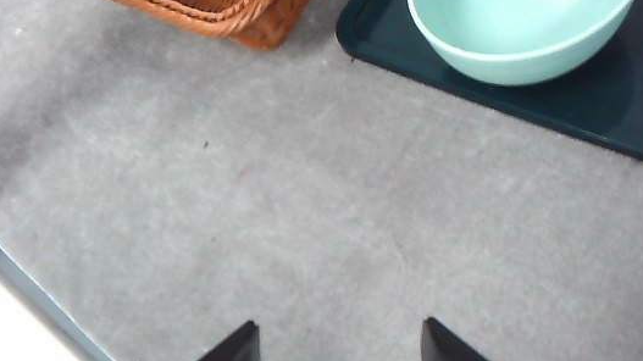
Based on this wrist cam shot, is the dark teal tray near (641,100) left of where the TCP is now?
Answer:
No
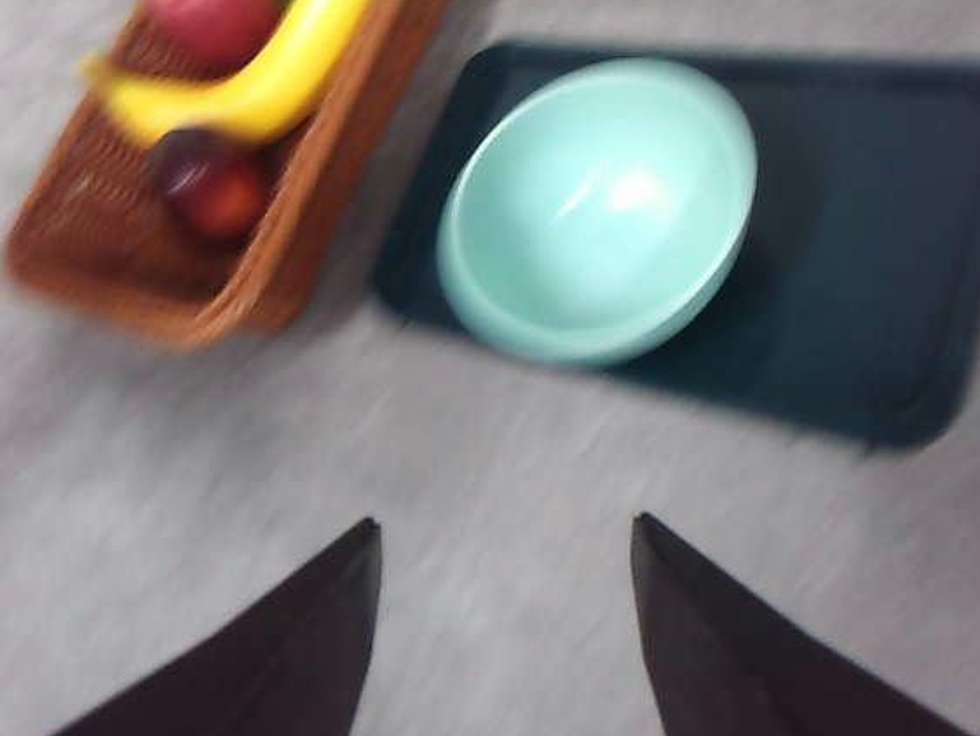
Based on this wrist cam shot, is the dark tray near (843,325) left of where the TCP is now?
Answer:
No
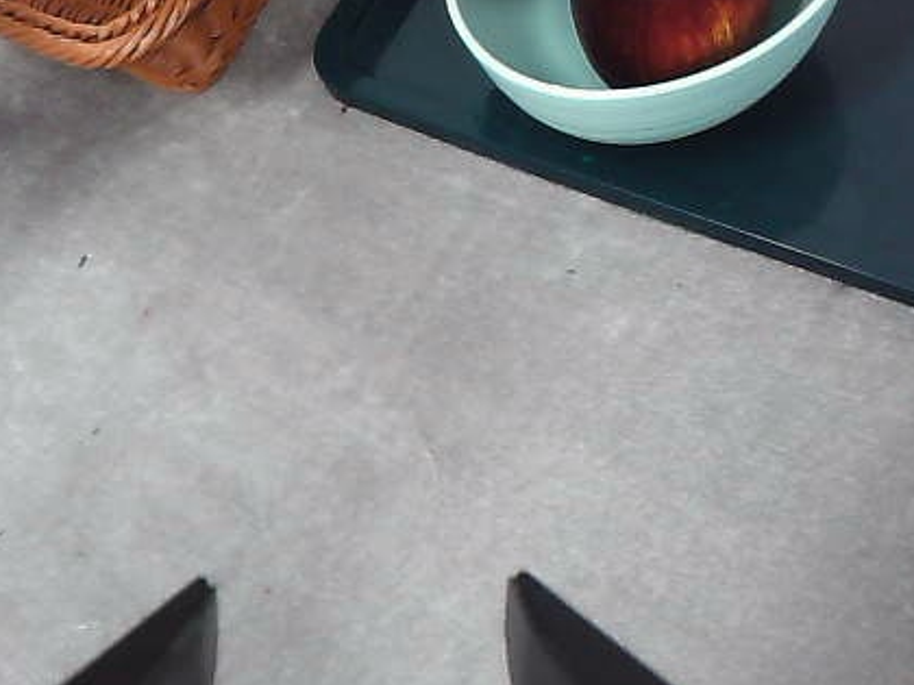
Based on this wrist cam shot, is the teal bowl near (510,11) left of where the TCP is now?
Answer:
No
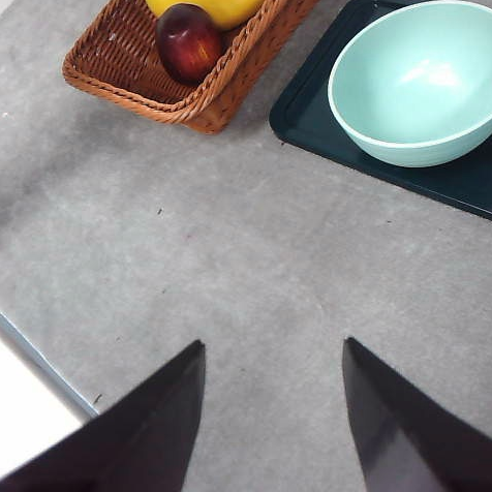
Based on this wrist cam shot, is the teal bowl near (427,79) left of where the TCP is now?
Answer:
No
